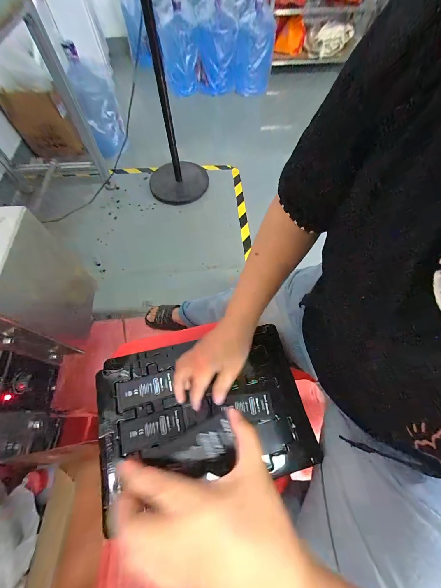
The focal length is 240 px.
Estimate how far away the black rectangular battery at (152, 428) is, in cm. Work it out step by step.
Endpoints: (119, 439), (184, 421)
Physical size ≈ 11.0 cm
Size in pixels = √((184 - 119)² + (439 - 421)²) = 67 px
Depth = focal length · physical size / size in pixels = 240 · 11.0 / 67 = 39.4 cm
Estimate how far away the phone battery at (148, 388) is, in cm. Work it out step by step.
Endpoints: (116, 398), (172, 384)
Physical size ≈ 9.9 cm
Size in pixels = √((172 - 116)² + (398 - 384)²) = 58 px
Depth = focal length · physical size / size in pixels = 240 · 9.9 / 58 = 41.0 cm
